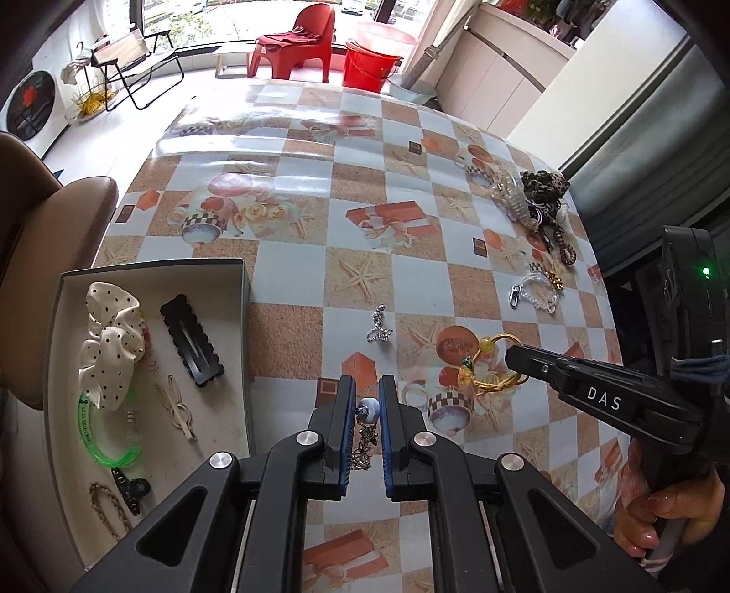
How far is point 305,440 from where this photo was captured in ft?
0.24

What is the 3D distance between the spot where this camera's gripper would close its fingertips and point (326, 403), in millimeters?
104

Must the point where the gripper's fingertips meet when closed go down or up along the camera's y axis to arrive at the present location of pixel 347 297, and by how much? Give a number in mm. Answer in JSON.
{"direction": "up", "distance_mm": 48}

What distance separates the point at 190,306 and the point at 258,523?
21.2 centimetres

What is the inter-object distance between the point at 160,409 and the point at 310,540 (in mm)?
163

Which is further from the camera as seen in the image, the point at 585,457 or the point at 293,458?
the point at 585,457

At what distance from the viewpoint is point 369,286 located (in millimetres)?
266

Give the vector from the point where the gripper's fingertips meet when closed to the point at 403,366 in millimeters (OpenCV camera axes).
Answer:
(32, 15, 117)

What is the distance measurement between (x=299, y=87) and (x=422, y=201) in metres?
0.30

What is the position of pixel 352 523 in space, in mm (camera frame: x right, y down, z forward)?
(-13, 177, 187)

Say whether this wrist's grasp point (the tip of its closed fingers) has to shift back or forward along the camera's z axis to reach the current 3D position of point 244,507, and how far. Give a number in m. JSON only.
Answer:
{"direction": "back", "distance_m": 0.074}

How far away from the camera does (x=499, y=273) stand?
322mm

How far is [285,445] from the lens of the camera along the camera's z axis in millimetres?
69

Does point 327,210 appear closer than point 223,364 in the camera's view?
No

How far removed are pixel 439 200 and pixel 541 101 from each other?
0.67 metres

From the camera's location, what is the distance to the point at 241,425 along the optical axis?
7.52 inches

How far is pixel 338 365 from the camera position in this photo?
0.23 m

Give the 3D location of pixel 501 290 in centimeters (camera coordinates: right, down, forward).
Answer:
(16.1, -2.6, 31.3)

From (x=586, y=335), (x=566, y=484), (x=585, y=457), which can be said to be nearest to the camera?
(x=566, y=484)

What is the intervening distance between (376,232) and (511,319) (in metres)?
0.18

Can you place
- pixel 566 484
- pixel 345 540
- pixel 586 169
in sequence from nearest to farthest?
pixel 345 540 < pixel 566 484 < pixel 586 169

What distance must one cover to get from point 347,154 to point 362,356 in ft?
0.84

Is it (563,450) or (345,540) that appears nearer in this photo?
(345,540)

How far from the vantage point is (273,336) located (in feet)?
0.74

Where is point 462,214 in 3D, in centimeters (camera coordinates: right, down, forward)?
(12.4, -12.7, 33.9)

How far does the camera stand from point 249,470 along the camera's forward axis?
0.06 metres

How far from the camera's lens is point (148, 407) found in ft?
0.55
